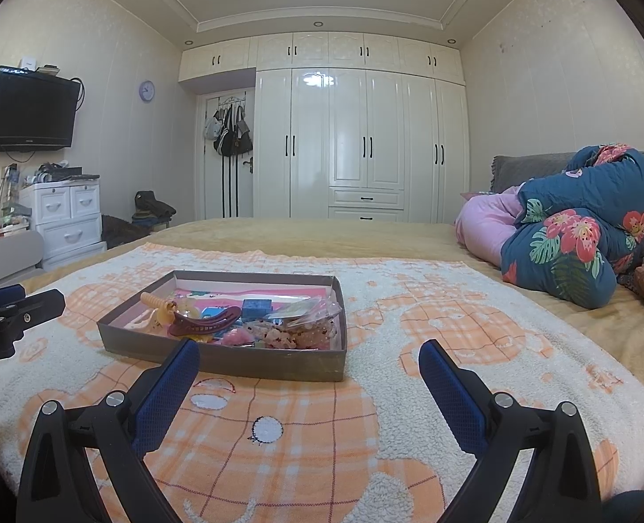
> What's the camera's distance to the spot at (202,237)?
about 1.04 m
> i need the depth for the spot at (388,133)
about 2.57 m
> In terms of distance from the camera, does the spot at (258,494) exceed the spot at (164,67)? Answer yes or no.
no
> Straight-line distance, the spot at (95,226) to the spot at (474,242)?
about 2.03 m
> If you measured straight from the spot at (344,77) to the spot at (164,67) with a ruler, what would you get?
about 2.03 m
